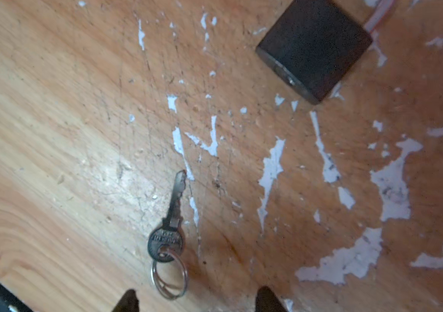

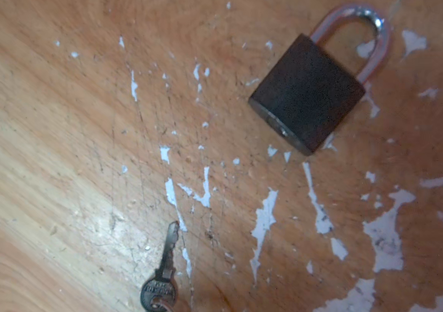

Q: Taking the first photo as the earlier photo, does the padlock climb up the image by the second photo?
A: No
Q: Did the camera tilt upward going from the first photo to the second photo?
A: Yes
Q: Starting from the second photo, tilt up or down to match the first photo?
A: Down
